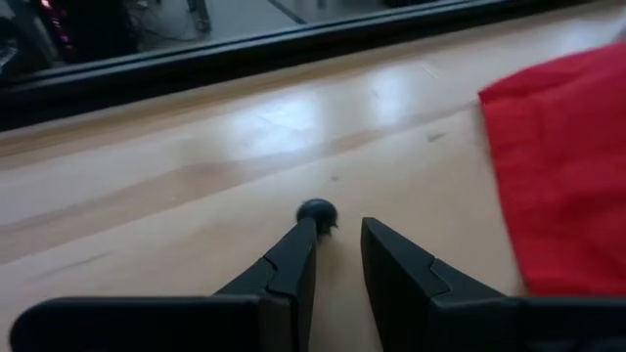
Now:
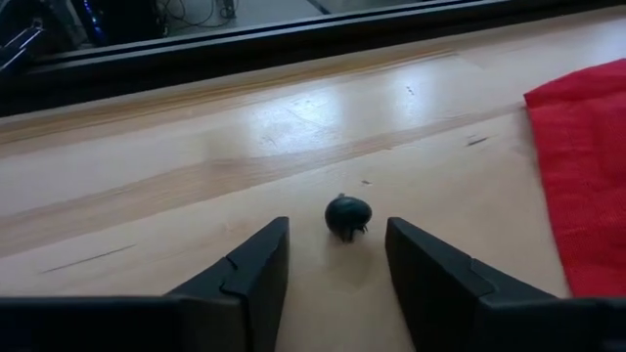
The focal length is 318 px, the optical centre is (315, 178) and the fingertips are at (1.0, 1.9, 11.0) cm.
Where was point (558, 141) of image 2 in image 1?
[508, 132]
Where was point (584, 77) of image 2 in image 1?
[529, 74]
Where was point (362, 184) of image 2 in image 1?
[333, 181]
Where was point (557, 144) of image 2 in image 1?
[506, 135]
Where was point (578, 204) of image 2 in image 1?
[525, 187]
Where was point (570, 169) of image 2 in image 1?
[518, 157]
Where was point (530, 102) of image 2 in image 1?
[483, 98]
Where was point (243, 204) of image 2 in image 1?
[222, 205]
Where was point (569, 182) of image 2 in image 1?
[517, 168]
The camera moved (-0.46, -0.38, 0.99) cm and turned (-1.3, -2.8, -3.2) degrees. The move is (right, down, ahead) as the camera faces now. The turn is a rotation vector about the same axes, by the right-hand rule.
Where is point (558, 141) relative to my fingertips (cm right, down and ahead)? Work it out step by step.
In image 1: (508, 132)
Lens distortion: small
Corrected for the turn = (508, 132) rotated by (1.3, 2.8, 3.2) degrees = (533, 135)
Disparity in x = 533 - 558 = -25 px
Pixels from centre = 533 - 315 = 218 px
Depth = (focal length · move right - pixels from centre · move ahead) / disparity = (318 · (-0.46) - 218 · 0.99) / (-25) = (-146.28 - 215.82) / (-25) = -362.1 / (-25) = 14.5 cm
Right of the camera ≈ 11.3 cm
Down from the camera ≈ -1.7 cm
Offset = (right, down, depth) - fingertips = (11.3, -1.7, 14.5) - (1.0, 1.9, 11.0) = (10.3, -3.6, 3.5) cm
Between the fingers? no
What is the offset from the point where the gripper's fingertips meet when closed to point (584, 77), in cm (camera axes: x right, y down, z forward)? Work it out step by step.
In image 1: (529, 74)
Lens distortion: small
Corrected for the turn = (529, 74) rotated by (1.3, 2.8, 3.2) degrees = (560, 75)
Disparity in x = 560 - 584 = -24 px
Pixels from centre = 560 - 315 = 245 px
Depth = (focal length · move right - pixels from centre · move ahead) / disparity = (318 · (-0.46) - 245 · 0.99) / (-24) = (-146.28 - 242.55) / (-24) = -388.83 / (-24) = 16.2 cm
Right of the camera ≈ 13.9 cm
Down from the camera ≈ -5.2 cm
Offset = (right, down, depth) - fingertips = (13.9, -5.2, 16.2) - (1.0, 1.9, 11.0) = (12.9, -7.1, 5.2) cm
Between the fingers? no
